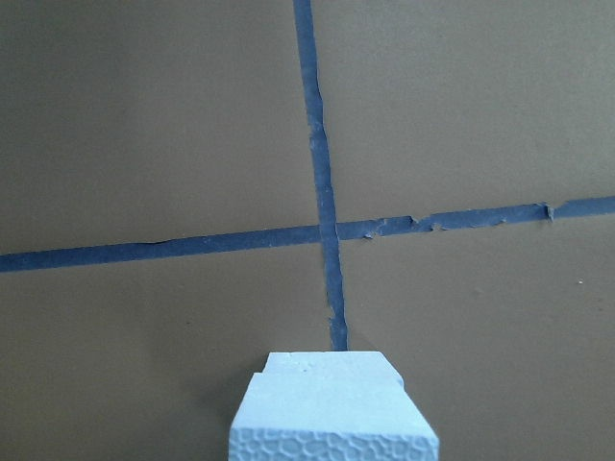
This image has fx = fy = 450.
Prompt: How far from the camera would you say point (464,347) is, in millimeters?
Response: approximately 251 mm

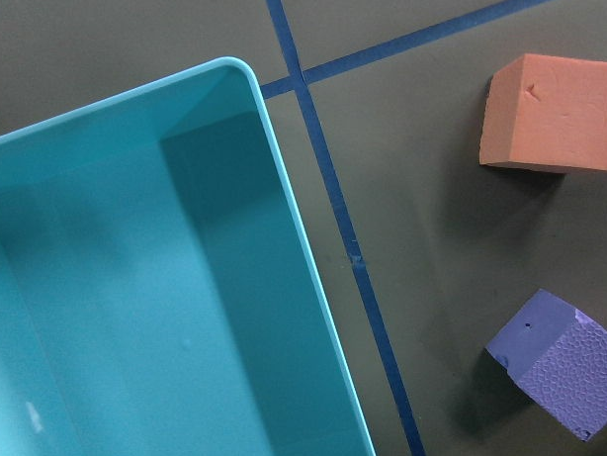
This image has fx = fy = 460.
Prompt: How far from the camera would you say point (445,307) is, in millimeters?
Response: approximately 339 mm

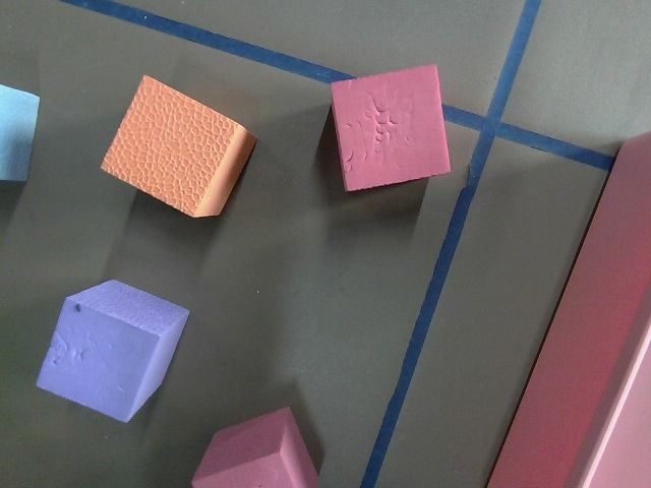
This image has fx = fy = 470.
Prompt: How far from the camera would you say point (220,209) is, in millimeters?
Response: approximately 320 mm

